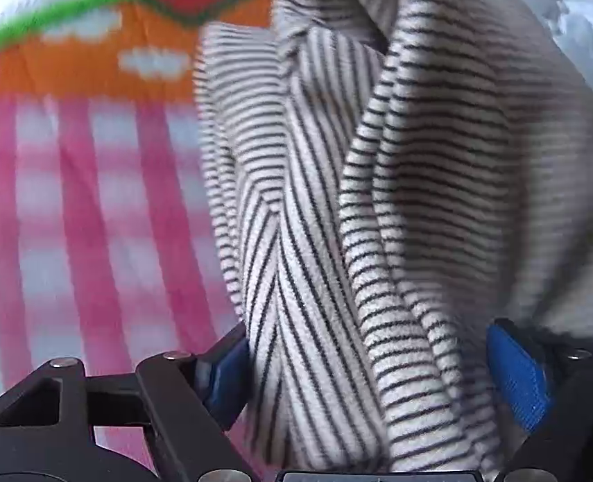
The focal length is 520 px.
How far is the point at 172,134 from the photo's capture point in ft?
0.62

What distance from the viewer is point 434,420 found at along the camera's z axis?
0.11 metres

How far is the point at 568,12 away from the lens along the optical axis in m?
0.44

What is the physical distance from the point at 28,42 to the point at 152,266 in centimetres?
11.0

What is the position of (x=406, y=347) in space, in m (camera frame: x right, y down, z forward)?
(0.024, 0.024, 0.113)

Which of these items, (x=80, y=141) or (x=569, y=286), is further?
(x=80, y=141)

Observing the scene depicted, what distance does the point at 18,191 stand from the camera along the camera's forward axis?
15.5 cm

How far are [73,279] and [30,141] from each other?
0.177 feet

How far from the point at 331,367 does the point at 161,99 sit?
0.430ft

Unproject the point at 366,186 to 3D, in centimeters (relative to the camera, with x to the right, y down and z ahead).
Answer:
(1.7, -1.3, 12.3)

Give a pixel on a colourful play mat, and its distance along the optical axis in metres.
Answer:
(50, 191), 0.160 metres

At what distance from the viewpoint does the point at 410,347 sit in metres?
0.11

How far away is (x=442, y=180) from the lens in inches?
4.85

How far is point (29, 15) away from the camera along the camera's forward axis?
0.19 m

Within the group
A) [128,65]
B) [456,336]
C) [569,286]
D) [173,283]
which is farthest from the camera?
[128,65]

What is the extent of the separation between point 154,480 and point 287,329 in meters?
0.06

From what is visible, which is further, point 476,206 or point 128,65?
point 128,65

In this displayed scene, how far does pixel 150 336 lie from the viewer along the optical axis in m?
0.15
